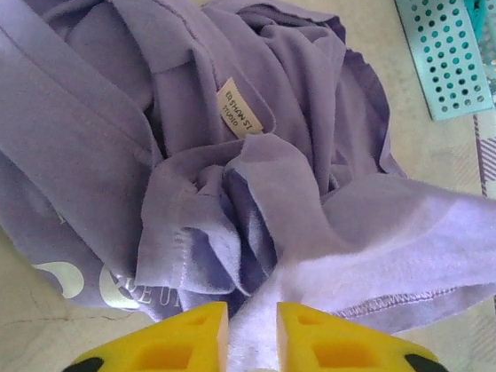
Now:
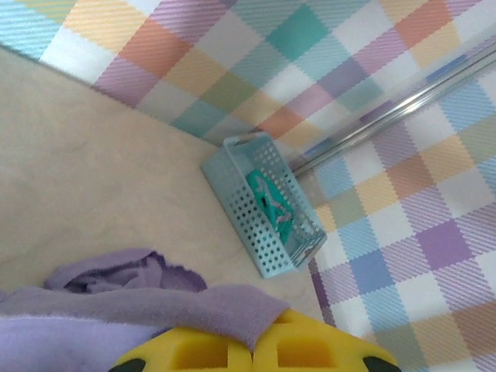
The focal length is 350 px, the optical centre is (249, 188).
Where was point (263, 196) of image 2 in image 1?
out of view
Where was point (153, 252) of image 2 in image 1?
[335, 19]
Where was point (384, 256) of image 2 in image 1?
out of view
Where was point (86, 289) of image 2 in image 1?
[261, 33]
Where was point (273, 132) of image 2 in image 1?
out of view
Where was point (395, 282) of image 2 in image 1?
out of view
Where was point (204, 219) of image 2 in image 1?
[378, 19]
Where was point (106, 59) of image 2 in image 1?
out of view
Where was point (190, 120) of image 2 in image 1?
out of view
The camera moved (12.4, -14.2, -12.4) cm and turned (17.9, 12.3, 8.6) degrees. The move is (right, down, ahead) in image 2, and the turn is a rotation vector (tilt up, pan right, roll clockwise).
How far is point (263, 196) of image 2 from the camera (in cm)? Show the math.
Same point in image 1: out of view, so can't triangulate
Depth by eye ≈ 65.5 cm
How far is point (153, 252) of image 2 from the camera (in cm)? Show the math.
Same point in image 1: (335, 19)
Lens distortion: small
Corrected for the turn = (335, 19) rotated by (-17.9, -12.3, -8.6) degrees = (238, 138)
Shift in y = 138 - 252 = -114 px
Pixels from centre = 138 - 188 = -50 px
Depth = (focal length · move down - pixels from centre · move ahead) / shift = (350 · (-14.2) - (-50) · (-12.4)) / (-114) = (-4970 - 620) / (-114) = -5590 / (-114) = 49.0 cm
